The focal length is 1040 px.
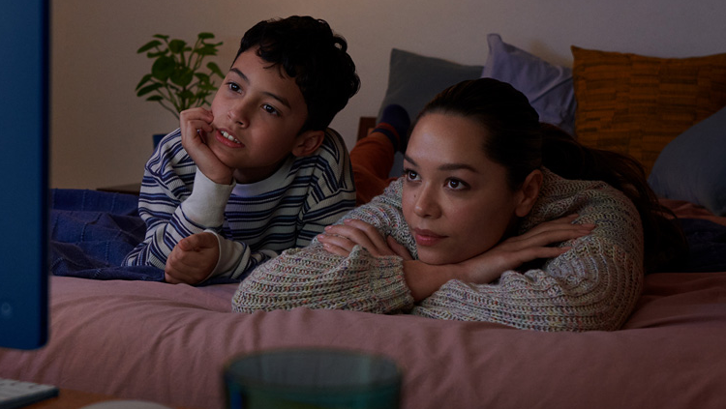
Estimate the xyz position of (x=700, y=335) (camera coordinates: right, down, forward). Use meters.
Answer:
(0.37, 0.14, 1.19)

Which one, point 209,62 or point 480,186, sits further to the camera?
point 209,62

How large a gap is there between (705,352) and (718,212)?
1294mm

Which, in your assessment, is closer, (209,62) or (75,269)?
(75,269)

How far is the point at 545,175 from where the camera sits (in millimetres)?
1571

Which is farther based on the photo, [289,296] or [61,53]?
[61,53]

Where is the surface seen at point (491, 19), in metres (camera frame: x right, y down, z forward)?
(0.41, -0.60, 3.35)

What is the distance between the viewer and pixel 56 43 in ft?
13.7

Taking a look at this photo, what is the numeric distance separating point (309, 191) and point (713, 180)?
3.32 feet

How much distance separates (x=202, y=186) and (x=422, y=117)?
41 cm

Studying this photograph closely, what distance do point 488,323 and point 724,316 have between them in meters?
0.31

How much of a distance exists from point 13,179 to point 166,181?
3.96 ft

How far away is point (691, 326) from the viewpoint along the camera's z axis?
128 cm

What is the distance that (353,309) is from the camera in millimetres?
1352

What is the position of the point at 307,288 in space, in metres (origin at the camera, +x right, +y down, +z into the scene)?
(-0.07, 0.11, 1.36)

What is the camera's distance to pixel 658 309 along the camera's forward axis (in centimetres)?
141

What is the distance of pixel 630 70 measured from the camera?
2.88 m

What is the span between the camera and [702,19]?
10.2 feet

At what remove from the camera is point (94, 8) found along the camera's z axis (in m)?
3.98

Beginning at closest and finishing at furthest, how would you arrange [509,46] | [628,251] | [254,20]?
[628,251] → [509,46] → [254,20]

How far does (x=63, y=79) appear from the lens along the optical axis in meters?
4.08

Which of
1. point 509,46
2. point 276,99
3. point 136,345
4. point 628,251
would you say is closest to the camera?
point 136,345

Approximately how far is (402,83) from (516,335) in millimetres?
1997
